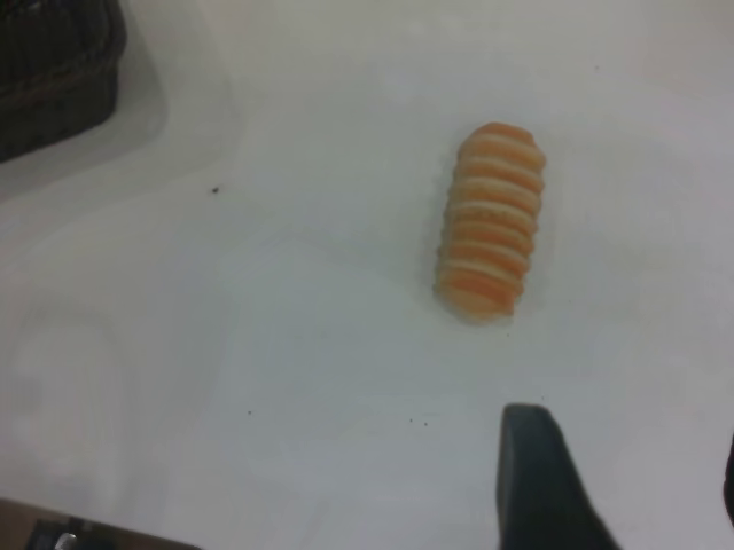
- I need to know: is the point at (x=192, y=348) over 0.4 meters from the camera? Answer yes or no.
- Yes
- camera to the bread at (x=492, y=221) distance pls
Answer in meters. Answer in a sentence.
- From the viewpoint of this photo, the bread at (x=492, y=221) is 0.484 meters away.
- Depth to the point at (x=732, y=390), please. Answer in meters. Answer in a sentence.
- The point at (x=732, y=390) has a depth from the camera of 0.471 meters.
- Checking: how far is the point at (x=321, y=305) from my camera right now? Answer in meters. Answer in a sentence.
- From the viewpoint of this photo, the point at (x=321, y=305) is 0.505 meters away.
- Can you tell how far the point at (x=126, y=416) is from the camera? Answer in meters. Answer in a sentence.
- The estimated depth of the point at (x=126, y=416) from the camera is 0.480 meters.
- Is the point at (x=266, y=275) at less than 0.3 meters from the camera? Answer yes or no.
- No
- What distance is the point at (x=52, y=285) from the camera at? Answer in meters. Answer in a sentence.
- The estimated depth of the point at (x=52, y=285) from the camera is 0.518 meters.
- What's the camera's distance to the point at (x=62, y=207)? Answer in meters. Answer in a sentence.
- In camera coordinates, the point at (x=62, y=207) has a depth of 0.541 meters.
